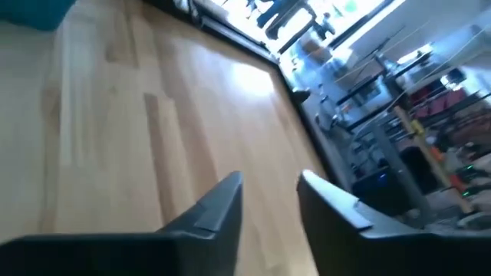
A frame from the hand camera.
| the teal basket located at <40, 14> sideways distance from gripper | Left 23.0 centimeters |
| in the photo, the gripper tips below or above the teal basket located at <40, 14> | Below |
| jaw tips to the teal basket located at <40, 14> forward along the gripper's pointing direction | 18.9 centimeters |
